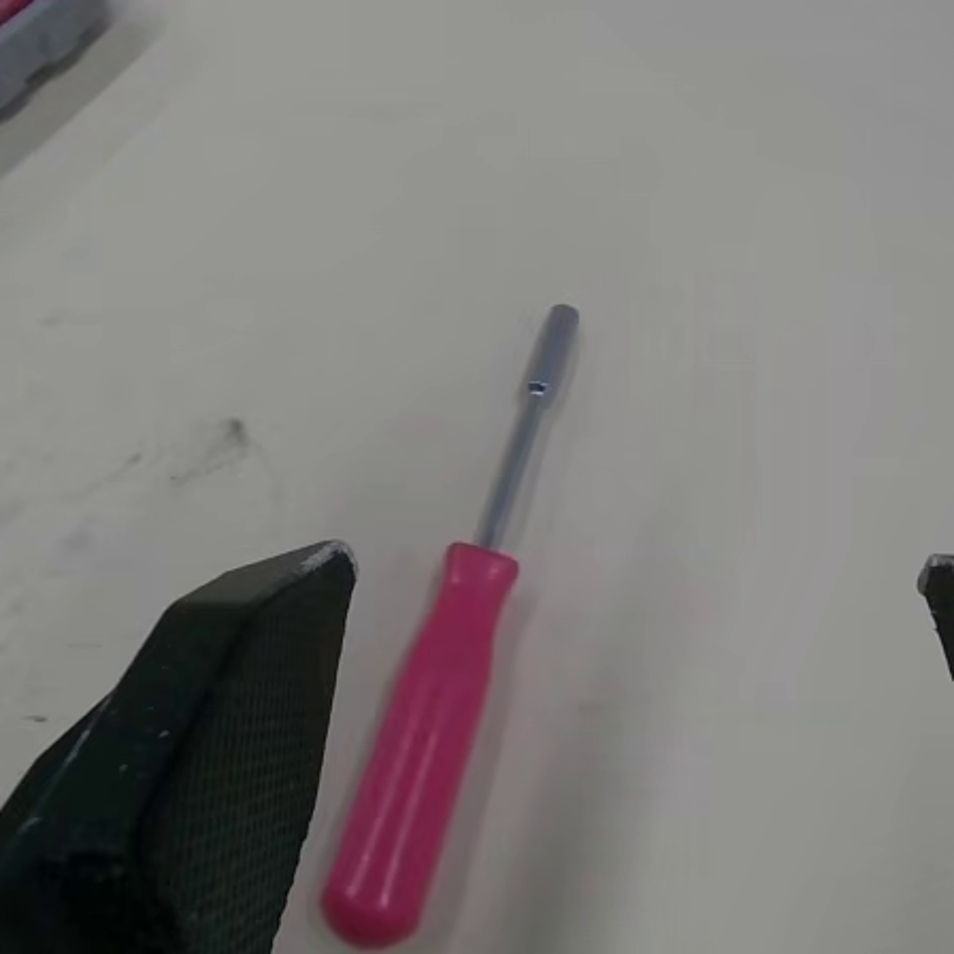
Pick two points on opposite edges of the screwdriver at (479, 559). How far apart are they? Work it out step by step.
True span ≈ 16.8 cm
Edges: (359, 943), (559, 305)
Span in the image = √((559 - 359)² + (943 - 305)²) = 669 px
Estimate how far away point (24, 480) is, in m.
0.191
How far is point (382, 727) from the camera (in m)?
0.170
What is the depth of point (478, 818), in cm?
17.7
